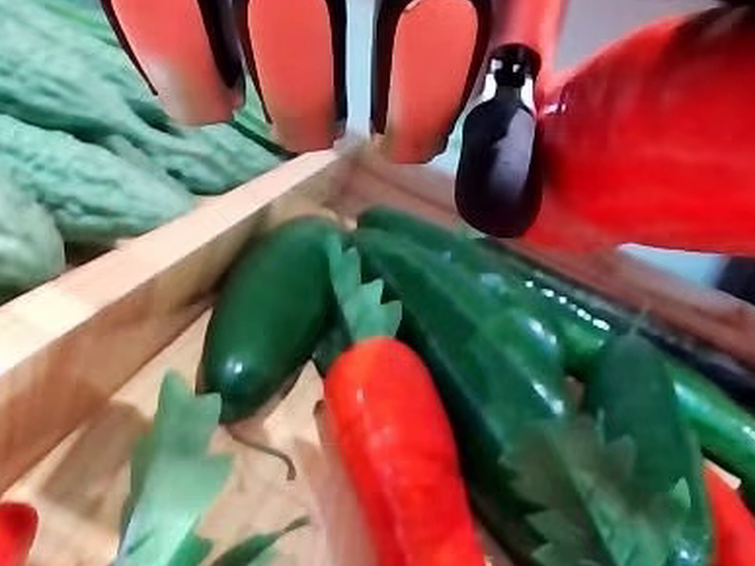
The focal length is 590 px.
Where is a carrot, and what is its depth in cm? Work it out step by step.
Location: (398, 449)
Edges: (370, 531), (465, 501)
Size in the image = sqrt((465 - 370)^2 + (531 - 501)^2) = 100 px
Physical size: about 2.9 cm
Depth = focal length * physical size / size in the image = 590 * 2.9 / 100 = 17.1 cm
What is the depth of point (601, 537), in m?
0.174
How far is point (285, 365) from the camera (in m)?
0.226
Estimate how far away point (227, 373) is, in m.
0.209
